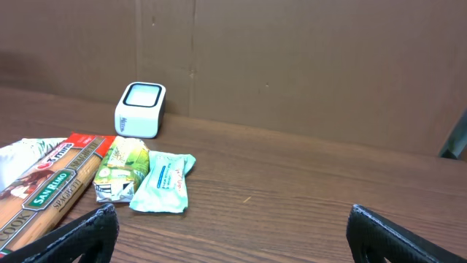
The along-axis distance from the fingertips to the spaghetti pack @ x=39, y=196 works out to 153 mm.
The approach depth from the fingertips to the teal packet @ x=161, y=196 is about 188 mm.
